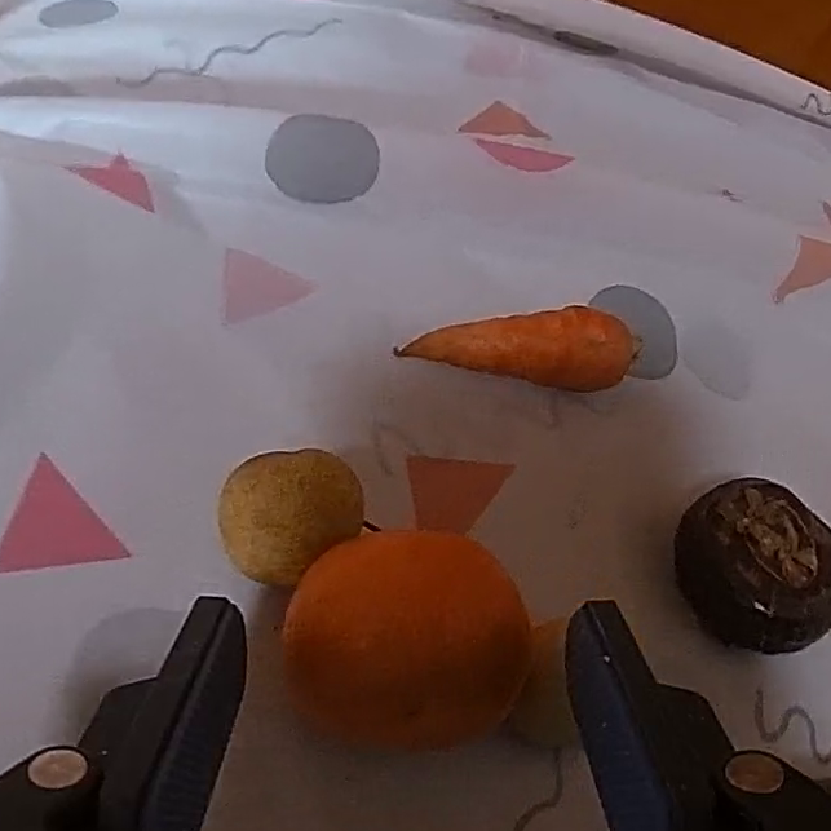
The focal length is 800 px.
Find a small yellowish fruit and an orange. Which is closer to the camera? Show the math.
Small yellowish fruit: pixel (291, 515), depth ≈ 13.5 cm
Orange: pixel (405, 637), depth ≈ 11.3 cm
Depths: 11.3 < 13.5
Closer: orange
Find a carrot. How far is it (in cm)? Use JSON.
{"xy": [521, 347], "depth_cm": 19.1}
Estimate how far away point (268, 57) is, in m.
0.250
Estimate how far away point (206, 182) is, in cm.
20.4
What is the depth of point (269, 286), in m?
0.192
